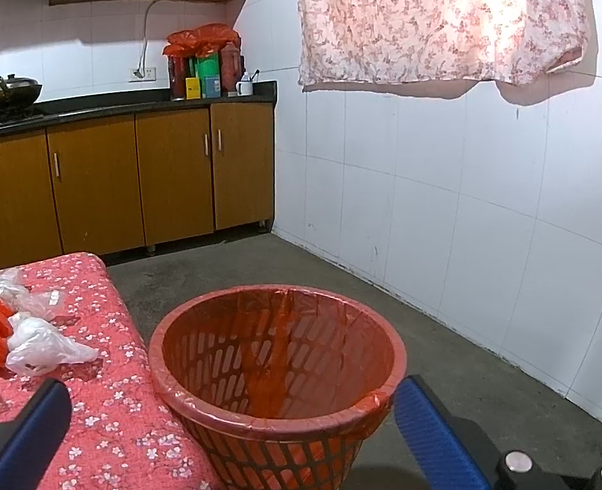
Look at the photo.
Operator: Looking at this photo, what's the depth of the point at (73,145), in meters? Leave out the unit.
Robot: 1.49
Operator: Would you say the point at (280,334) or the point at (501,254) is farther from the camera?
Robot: point at (501,254)
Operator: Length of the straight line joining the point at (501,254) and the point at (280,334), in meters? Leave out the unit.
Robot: 0.91
